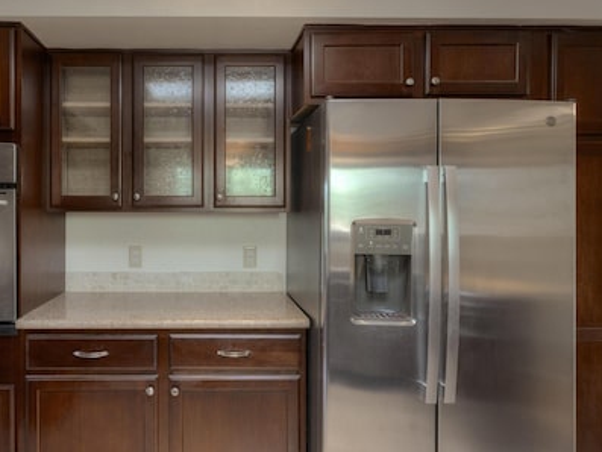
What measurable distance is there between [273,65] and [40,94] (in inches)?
44.9

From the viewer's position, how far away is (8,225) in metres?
1.83

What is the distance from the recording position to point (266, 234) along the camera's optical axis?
265 centimetres

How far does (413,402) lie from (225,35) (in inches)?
67.6

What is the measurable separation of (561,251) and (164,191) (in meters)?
1.71

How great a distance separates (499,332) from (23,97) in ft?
7.05

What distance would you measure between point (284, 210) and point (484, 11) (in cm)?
120

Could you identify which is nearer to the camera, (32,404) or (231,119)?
(32,404)

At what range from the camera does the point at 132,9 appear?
182cm

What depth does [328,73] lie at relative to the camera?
1983 mm

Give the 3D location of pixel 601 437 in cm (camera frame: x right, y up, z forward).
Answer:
(124, -89, 225)

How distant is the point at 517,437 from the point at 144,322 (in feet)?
4.95

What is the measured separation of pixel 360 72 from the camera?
2.01 meters

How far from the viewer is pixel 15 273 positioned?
1.85 meters

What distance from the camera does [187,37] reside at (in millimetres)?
2088

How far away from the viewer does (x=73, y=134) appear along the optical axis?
2.20m

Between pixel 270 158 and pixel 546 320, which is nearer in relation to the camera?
pixel 546 320

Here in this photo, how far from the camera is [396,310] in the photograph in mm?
1910

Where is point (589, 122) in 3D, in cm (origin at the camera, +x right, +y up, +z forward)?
(120, 44, 220)

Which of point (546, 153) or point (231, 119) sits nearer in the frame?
point (546, 153)

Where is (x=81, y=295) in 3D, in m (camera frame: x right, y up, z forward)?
(-1.17, -0.37, 2.38)
